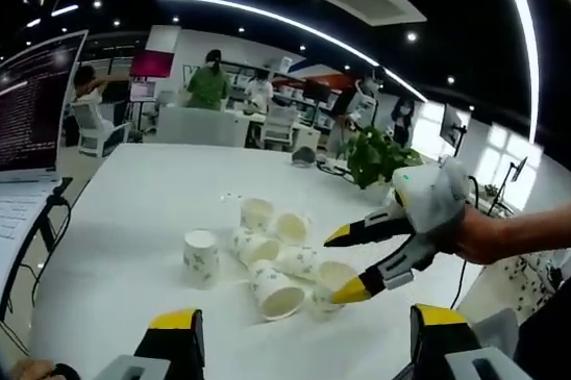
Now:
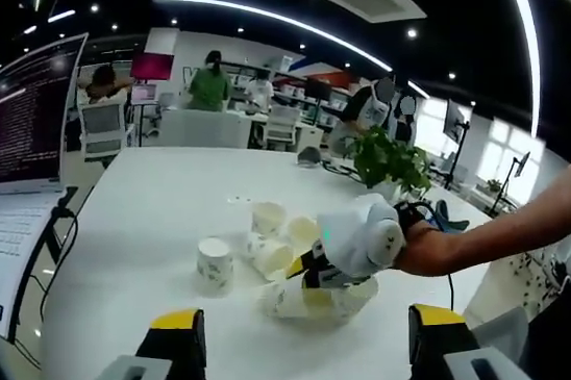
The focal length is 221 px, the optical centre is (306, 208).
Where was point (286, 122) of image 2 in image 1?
[283, 122]
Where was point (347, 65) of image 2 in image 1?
[347, 67]
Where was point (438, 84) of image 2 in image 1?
[436, 88]
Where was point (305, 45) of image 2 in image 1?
[306, 46]
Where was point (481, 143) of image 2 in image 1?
[479, 148]
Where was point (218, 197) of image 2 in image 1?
[210, 193]
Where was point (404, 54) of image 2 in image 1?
[404, 58]
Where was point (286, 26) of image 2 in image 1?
[286, 27]
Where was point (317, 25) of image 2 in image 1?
[318, 27]
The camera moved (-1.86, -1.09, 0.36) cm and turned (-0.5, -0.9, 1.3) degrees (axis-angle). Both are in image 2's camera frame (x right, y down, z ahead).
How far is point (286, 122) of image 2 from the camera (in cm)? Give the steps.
Match in image 1: (283, 122)
Lens distortion: small
Without the rotation = (283, 122) rotated by (0.5, 0.9, -1.3) degrees = (284, 120)
Parallax in x = 284 − 286 = -2 px, too small to triangulate
Estimated depth ≈ 280.1 cm
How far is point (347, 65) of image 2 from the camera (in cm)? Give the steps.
Match in image 1: (347, 67)
Lens distortion: too large to triangulate
Estimated depth ≈ 449.8 cm
